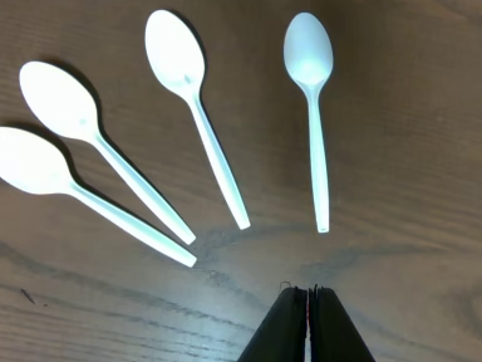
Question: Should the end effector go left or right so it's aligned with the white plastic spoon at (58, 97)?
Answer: left

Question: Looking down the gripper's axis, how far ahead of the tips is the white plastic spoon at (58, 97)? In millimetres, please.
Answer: ~211 millimetres

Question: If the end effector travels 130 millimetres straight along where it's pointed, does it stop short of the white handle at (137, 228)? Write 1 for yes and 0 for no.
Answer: 1

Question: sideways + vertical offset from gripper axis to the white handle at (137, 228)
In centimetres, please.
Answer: left 11.9 centimetres, down 9.7 centimetres

